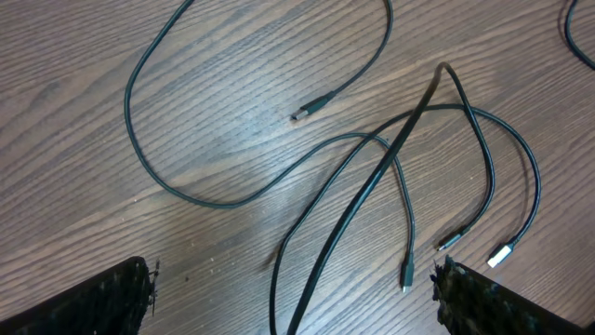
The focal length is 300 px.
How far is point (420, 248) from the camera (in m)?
0.319
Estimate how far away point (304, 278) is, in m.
0.297
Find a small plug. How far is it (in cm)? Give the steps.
Location: (407, 266)
Edges: (405, 292), (409, 253)
Apparent size = √((409 − 405)² + (292 − 253)²) = 39 px
True size ≈ 4.0 cm
Depth = focal length × true size / apparent size = 300 × 4.0 / 39 = 30.8 cm
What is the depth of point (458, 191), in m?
0.328
